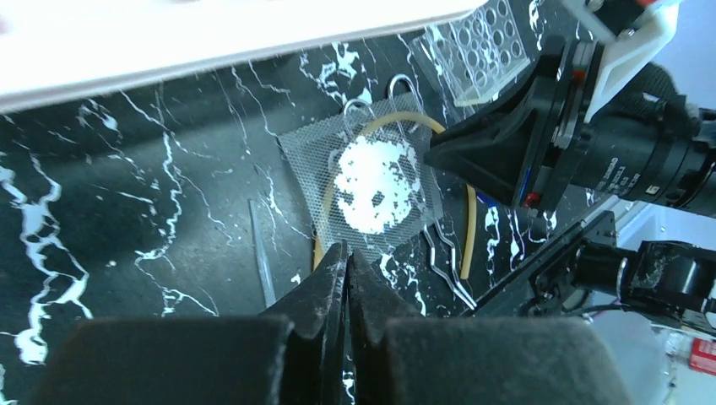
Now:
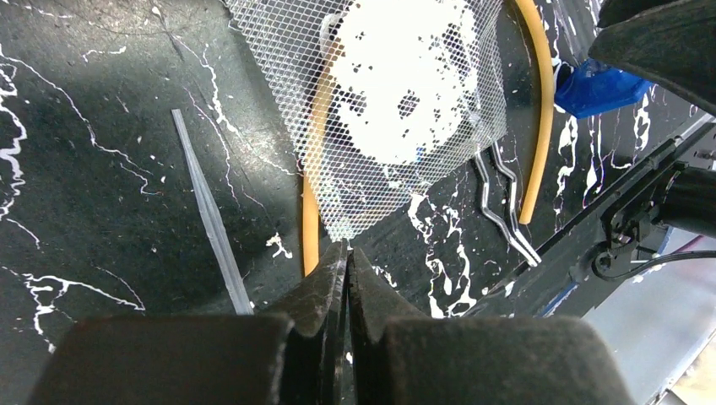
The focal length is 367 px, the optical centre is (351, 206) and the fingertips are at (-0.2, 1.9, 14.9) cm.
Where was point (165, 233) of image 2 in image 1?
[237, 269]
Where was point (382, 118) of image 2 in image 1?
[363, 206]
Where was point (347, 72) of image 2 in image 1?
[343, 182]
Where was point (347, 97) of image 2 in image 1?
[343, 195]
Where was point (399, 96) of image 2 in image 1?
[372, 194]
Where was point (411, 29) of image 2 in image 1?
[378, 158]
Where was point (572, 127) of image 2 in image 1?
[494, 212]
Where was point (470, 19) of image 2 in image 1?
[412, 152]
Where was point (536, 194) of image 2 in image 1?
[471, 257]
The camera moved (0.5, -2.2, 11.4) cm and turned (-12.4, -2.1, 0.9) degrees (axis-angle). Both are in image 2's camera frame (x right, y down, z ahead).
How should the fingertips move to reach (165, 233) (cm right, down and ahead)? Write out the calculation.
Same point in image 1: (237, 269)
Lens distortion: small
With the camera's turn undone = (237, 269) rotated by (12.4, 2.1, -0.9) degrees = (253, 190)
Disparity in x = 253 - 165 = 88 px
Pixels from centre = 253 - 351 = -98 px
Depth = (focal length * move right - pixels from centre * move ahead) / disparity = (367 * 0.5 - (-98) * 11.4) / 88 = (183.5 - (-1117.2)) / 88 = 1300.7 / 88 = 14.8 cm
Right of the camera = (x - centre x) * depth / focal length = (165 - 351) * 14.8 / 367 = -7.5 cm
Down from the camera = (y - centre y) * depth / focal length = (233 - 206) * 14.8 / 367 = 1.1 cm
Offset = (right, down, depth) - fingertips = (-7.5, 1.1, 14.8) - (-0.2, 1.9, 14.9) = (-7.3, -0.8, -0.1) cm
Between the fingers? no
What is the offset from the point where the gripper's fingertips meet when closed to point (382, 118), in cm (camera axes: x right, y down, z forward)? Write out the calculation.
Same point in image 1: (363, 206)
Lens distortion: small
With the camera's turn undone = (363, 206) rotated by (12.4, 2.1, -0.9) degrees = (376, 125)
Disparity in y = 125 - 118 = 7 px, too small to triangulate
Depth ~ 16.4 cm
Right of the camera = (x - centre x) * depth / focal length = (382 - 351) * 16.4 / 367 = 1.4 cm
Down from the camera = (y - centre y) * depth / focal length = (118 - 206) * 16.4 / 367 = -3.9 cm
Offset = (right, down, depth) - fingertips = (1.4, -3.9, 16.4) - (-0.2, 1.9, 14.9) = (1.6, -5.8, 1.5) cm
Between the fingers? no
